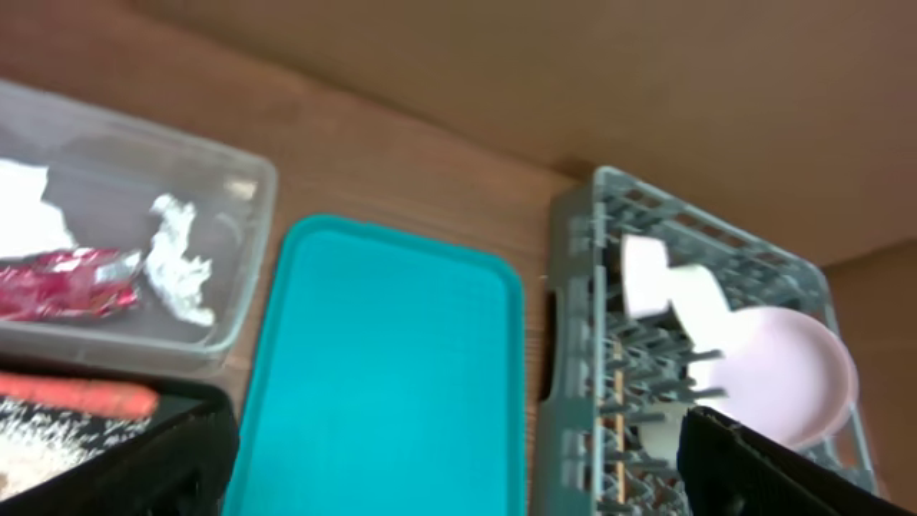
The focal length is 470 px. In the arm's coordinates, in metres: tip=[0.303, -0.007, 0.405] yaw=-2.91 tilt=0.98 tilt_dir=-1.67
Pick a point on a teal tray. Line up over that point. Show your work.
Teal tray: pixel (383, 422)
Going straight down, the gripper lands at: (261, 465)
Gap right in the picture ≈ 0.113 m
Gap up in the picture ≈ 0.044 m
Picture right, in the arm's axes = (cos(yaw), sin(yaw)) = (cos(-2.91), sin(-2.91)) = (-0.973, -0.230)
Picture up, in the arm's axes = (-sin(yaw), cos(yaw)) = (0.230, -0.973)
Move = gap right * picture right + gap up * picture up = 0.113 * (-0.973, -0.230) + 0.044 * (0.230, -0.973) = (-0.100, -0.069) m
Goal = tip + move = (0.303, -0.007) + (-0.100, -0.069) = (0.203, -0.076) m
Distance to move = sqrt((-0.100)^2 + (-0.069)^2) = 0.121 m
Lined up before the move (within 0.02 m)? 0.121 >= 0.02, so no
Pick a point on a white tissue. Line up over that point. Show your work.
White tissue: pixel (176, 274)
Going straight down, the gripper lands at: (261, 465)
Gap right in the picture ≈ -0.107 m
Gap up in the picture ≈ 0.161 m
Picture right, in the arm's axes = (cos(yaw), sin(yaw)) = (cos(-2.91), sin(-2.91)) = (-0.973, -0.230)
Picture up, in the arm's axes = (-sin(yaw), cos(yaw)) = (0.230, -0.973)
Move = gap right * picture right + gap up * picture up = -0.107 * (-0.973, -0.230) + 0.161 * (0.230, -0.973) = (0.141, -0.132) m
Goal = tip + move = (0.303, -0.007) + (0.141, -0.132) = (0.444, -0.139) m
Distance to move = sqrt(0.141^2 + (-0.132)^2) = 0.193 m
Lined up before the move (within 0.02 m)? 0.193 >= 0.02, so no
